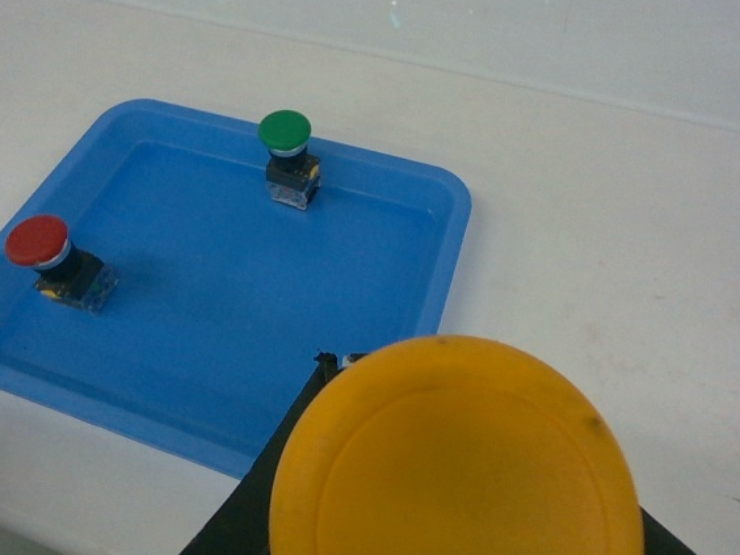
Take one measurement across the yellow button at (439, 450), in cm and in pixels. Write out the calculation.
True size ≈ 4.3 cm
Edge pixels: (284, 450), (621, 450)
Size in the image = 621 − 284 = 337 px
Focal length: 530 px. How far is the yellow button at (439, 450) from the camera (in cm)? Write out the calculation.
Depth = focal length × true size / size in the image = 530 × 4.3 / 337 = 6.8 cm
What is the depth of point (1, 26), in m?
0.58
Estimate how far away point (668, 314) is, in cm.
38.2
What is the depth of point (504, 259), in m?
0.41
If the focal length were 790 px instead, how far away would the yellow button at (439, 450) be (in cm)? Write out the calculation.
Depth = focal length × true size / size in the image = 790 × 4.3 / 337 = 10.1 cm
